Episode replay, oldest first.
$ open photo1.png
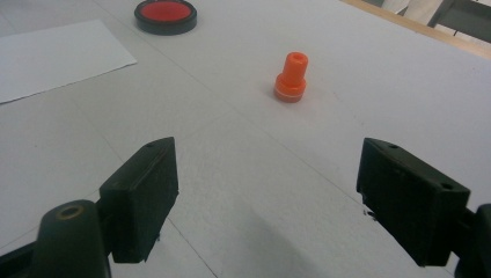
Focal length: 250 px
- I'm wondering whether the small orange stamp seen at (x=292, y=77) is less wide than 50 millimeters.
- yes
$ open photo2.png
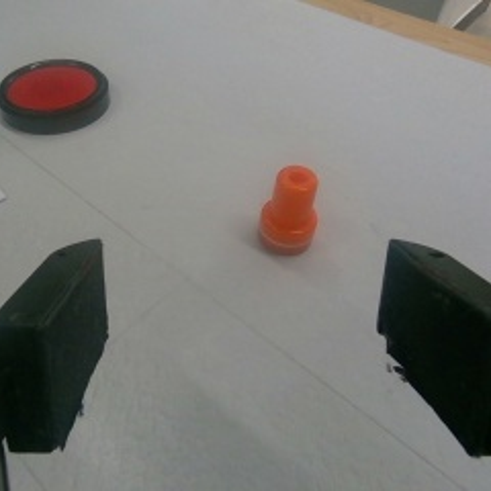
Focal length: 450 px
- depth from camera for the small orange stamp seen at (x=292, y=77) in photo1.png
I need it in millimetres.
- The depth is 205 millimeters.
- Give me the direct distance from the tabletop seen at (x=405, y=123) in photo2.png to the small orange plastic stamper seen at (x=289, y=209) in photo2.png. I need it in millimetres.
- Best guess: 142 millimeters.
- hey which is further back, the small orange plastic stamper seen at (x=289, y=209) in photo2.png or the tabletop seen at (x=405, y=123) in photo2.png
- The tabletop is the more distant one.
